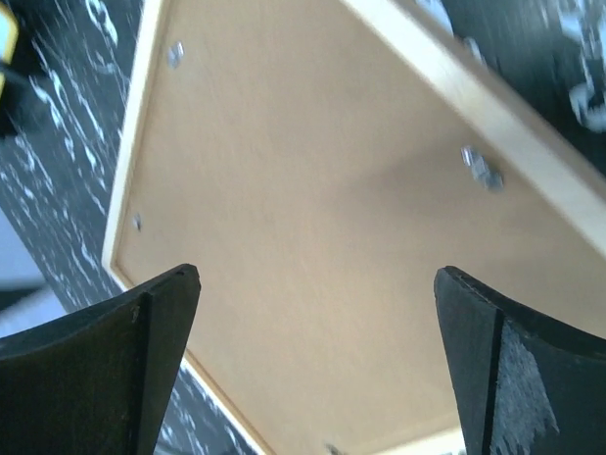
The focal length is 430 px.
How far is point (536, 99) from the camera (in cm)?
17.5
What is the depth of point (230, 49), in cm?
25.0
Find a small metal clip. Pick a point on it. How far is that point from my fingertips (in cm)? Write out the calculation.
Where the fingertips would meet: at (314, 274), depth ≈ 14.9 cm
Small metal clip: at (487, 176), depth ≈ 19.5 cm
Ahead = object depth − fingertip depth = 19.5 − 14.9 = 4.6 cm
Right of the fingertips ≈ 7.7 cm
Down from the fingertips ≈ -4.0 cm
Total distance = √(ahead² + right² + down²) = √(4.6² + 7.7² + (-4.0)²) = 9.8 cm
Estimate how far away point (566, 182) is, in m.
0.169
